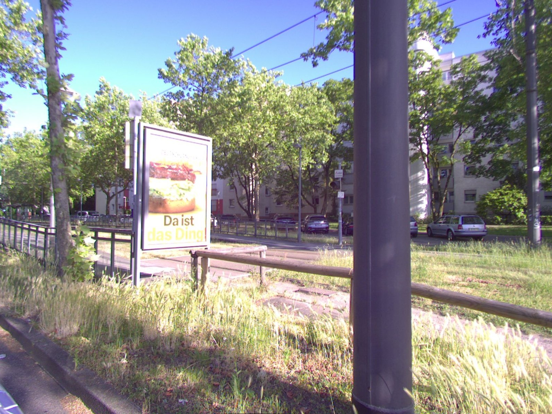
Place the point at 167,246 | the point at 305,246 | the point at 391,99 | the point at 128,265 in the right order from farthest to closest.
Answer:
the point at 305,246 > the point at 128,265 > the point at 167,246 > the point at 391,99

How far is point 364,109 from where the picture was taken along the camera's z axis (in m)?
2.06

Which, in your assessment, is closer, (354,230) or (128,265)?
(128,265)

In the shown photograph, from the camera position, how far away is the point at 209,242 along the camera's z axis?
6.18 meters

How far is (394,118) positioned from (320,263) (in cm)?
728

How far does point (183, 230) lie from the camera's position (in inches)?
227

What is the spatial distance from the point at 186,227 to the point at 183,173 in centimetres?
90

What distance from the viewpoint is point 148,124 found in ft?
17.3

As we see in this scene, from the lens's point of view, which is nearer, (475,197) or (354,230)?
(354,230)

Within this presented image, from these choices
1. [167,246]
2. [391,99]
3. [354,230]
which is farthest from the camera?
[354,230]

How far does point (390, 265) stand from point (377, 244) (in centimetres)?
560

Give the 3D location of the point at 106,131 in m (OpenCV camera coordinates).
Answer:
(-13.72, -5.90, 27.07)

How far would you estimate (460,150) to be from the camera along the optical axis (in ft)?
131

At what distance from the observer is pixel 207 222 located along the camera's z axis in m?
6.14

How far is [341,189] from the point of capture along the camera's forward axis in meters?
47.4

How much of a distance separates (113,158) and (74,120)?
105ft

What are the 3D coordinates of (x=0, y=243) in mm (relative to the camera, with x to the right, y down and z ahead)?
(-9284, 1193, 11078)

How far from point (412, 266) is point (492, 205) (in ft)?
98.5

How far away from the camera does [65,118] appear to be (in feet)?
17.3

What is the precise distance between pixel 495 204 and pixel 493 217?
5.27m

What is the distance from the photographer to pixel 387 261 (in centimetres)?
997

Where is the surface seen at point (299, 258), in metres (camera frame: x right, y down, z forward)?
(0.73, 1.60, 10.97)
